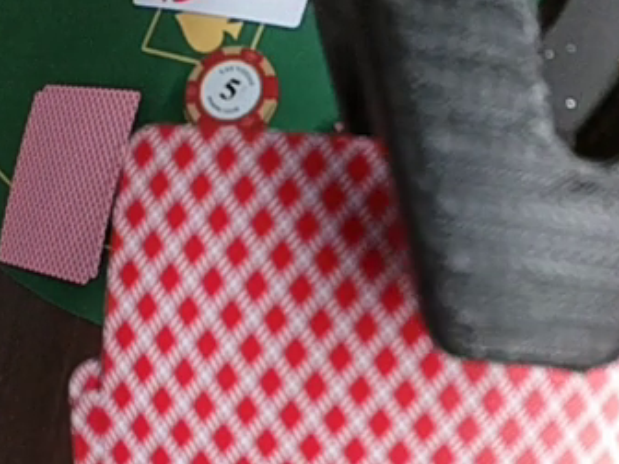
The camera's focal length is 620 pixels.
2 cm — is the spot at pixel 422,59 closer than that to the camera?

No.

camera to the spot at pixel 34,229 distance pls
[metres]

0.288

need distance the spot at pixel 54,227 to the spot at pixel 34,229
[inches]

0.5

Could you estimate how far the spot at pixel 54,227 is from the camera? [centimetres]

28.4

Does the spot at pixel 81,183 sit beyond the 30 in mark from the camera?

No.

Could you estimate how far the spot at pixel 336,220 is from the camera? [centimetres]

5.2

